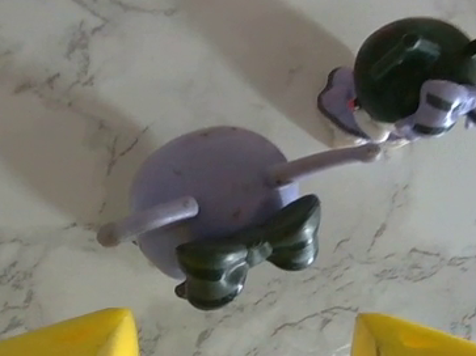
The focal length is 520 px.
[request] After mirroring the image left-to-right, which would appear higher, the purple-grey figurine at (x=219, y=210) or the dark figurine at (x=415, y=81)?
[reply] the dark figurine
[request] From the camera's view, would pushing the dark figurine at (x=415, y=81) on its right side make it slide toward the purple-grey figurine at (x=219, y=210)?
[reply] yes
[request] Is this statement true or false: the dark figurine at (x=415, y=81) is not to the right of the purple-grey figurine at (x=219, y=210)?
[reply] false
